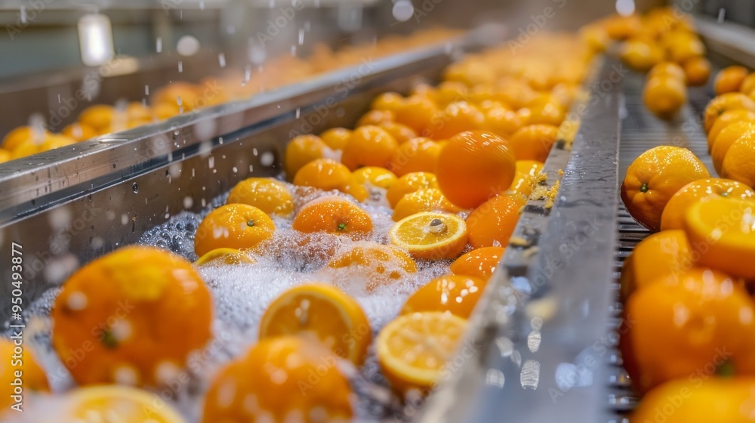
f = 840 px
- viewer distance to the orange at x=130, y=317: 426 mm.
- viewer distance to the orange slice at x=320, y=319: 458 mm.
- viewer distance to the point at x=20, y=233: 560 mm.
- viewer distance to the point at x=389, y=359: 431 mm.
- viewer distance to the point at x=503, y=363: 403 mm.
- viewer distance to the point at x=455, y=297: 487 mm.
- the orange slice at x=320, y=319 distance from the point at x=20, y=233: 234 mm.
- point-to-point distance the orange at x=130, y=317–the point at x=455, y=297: 180 mm.
